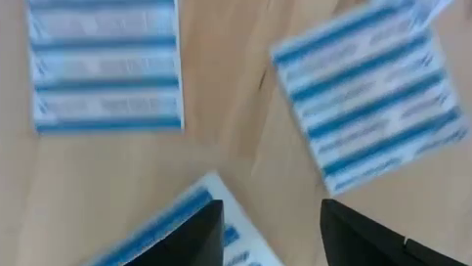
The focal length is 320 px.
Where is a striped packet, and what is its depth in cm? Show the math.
Pixel: (107, 65)
Opposite edges: (31, 60), (179, 57)
Apparent size = √((179 - 31)² + (60 - 57)²) = 148 px
Real size ≈ 6.0 cm
Depth = focal length · real size / apparent size = 320 · 6.0 / 148 = 13.0 cm
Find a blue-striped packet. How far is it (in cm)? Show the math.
Pixel: (366, 84)
Opposite edges: (338, 18), (404, 163)
Apparent size = √((404 - 338)² + (163 - 18)²) = 159 px
Real size ≈ 6.3 cm
Depth = focal length · real size / apparent size = 320 · 6.3 / 159 = 12.7 cm
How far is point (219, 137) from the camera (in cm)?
12.8
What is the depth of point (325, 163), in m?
0.128
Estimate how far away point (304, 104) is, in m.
0.127
